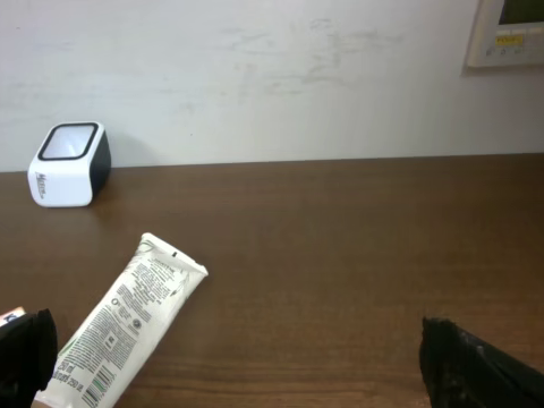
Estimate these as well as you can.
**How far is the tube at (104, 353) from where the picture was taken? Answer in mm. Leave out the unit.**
254

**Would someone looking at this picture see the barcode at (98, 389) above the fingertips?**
no

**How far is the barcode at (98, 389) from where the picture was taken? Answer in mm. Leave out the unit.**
237

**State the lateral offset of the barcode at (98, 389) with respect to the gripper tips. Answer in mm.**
left 86

